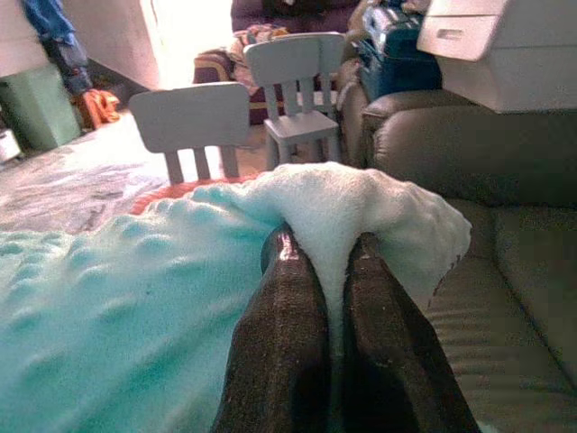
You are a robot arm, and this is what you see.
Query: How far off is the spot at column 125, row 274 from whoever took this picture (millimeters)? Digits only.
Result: 107
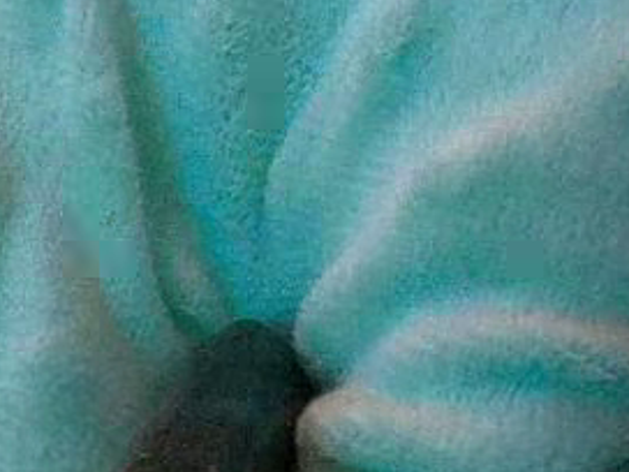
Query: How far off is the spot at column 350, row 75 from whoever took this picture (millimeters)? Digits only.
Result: 89
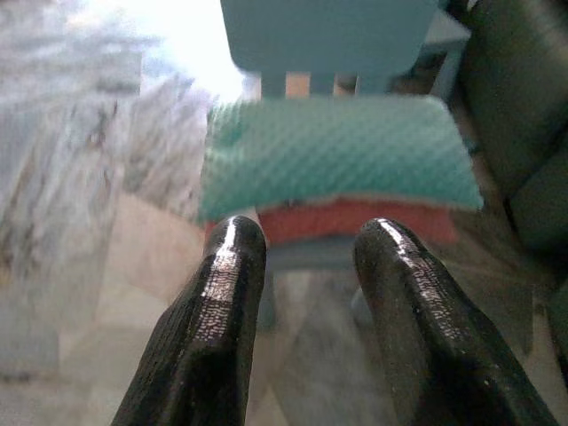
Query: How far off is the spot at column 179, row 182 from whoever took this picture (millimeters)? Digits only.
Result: 1164
